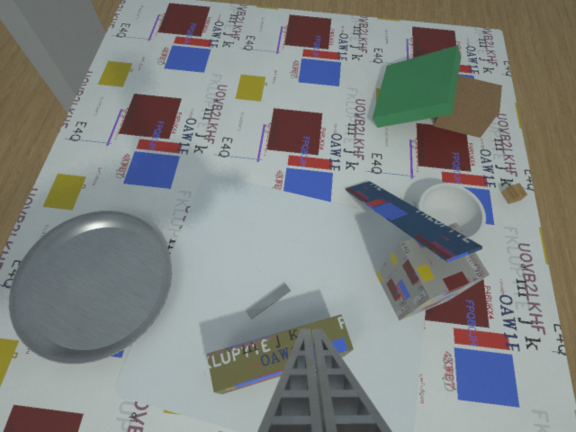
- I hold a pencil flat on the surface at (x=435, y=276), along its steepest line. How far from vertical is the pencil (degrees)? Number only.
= 90
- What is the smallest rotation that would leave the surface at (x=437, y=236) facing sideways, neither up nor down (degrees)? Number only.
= 50
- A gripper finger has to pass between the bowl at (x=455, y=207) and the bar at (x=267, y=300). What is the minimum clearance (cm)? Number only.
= 20.1
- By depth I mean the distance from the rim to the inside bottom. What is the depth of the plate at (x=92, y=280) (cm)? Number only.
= 1.7
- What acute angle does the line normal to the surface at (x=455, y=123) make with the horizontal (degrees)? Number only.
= 0
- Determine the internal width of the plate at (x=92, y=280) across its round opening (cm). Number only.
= 19.7
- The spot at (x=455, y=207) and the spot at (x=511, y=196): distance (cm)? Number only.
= 8.7
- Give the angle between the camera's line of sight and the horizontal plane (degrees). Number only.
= 64
